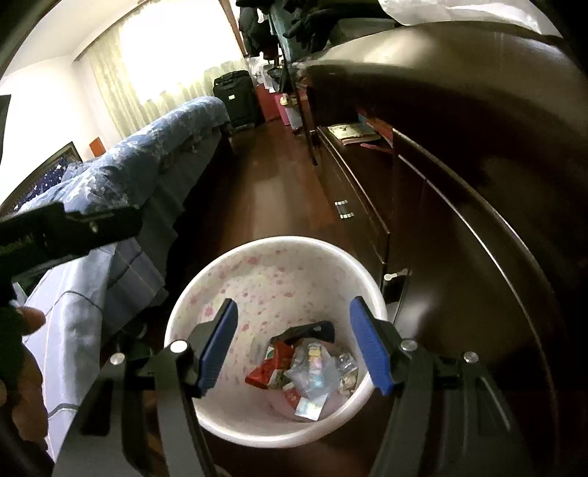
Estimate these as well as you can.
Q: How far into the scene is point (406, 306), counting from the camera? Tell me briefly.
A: In this image, the depth of point (406, 306) is roughly 0.285 meters.
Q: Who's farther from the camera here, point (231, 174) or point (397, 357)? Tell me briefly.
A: For point (231, 174) versus point (397, 357), the deeper object is point (231, 174).
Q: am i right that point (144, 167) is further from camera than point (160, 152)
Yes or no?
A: no
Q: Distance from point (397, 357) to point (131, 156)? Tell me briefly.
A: Taking depth into account, point (131, 156) and point (397, 357) are 0.834 meters apart.
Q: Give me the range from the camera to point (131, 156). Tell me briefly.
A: The depth of point (131, 156) is 0.565 meters.
